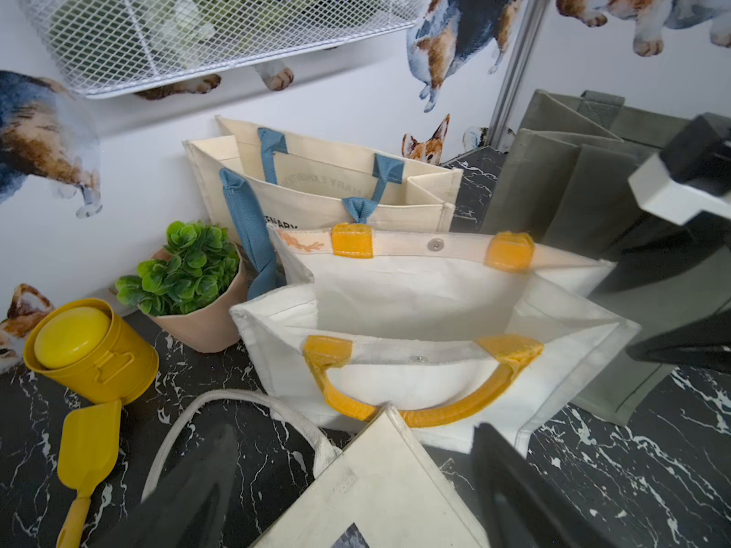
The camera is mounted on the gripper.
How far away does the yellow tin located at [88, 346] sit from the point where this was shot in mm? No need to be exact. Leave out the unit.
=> 338
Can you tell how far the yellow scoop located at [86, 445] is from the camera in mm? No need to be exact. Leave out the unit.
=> 360
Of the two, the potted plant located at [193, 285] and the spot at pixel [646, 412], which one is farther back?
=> spot at pixel [646, 412]
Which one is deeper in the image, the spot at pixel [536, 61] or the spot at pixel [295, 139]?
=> spot at pixel [536, 61]
